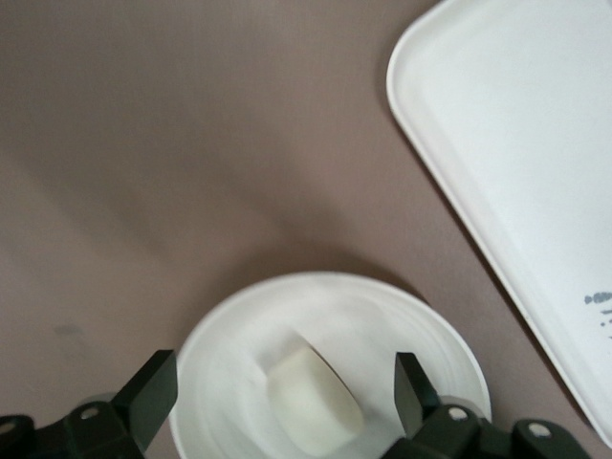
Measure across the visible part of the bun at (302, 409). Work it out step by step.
True span ≈ 5.2 cm
Opposite edges: (281, 425), (341, 382)
Span in pixels = √((341 − 281)² + (425 − 382)²) = 74 px
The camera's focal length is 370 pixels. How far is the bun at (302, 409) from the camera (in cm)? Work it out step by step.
Distance = focal length × true span ÷ span in pixels = 370 × 5.2 ÷ 74 = 26.0 cm
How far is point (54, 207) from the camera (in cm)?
23.7
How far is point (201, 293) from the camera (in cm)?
24.2
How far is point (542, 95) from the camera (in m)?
0.20
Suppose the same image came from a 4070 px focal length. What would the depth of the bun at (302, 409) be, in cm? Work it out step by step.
Distance = focal length × true span ÷ span in pixels = 4070 × 5.2 ÷ 74 = 286.0 cm
